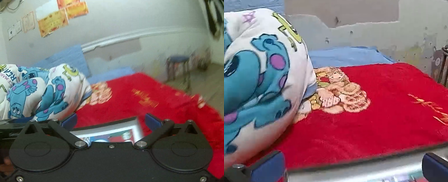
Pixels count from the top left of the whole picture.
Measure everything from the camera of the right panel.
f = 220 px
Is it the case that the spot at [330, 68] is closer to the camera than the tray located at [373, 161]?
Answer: Nope
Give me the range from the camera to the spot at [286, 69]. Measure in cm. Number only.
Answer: 43
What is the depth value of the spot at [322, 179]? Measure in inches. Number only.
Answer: 14
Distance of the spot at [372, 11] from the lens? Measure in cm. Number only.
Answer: 126
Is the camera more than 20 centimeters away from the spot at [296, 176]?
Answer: Yep
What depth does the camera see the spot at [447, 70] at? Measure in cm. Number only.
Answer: 147
